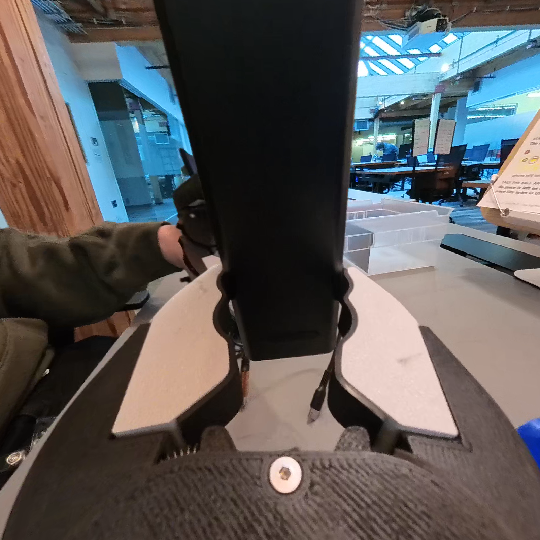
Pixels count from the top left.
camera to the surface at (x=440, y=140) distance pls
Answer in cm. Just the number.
276.3
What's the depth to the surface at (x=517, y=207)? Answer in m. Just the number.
0.343
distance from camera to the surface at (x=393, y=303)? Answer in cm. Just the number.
9.8
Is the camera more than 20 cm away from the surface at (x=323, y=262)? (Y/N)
N
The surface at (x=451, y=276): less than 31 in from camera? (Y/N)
Y
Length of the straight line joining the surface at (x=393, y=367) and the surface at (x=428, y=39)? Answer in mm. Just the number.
6212
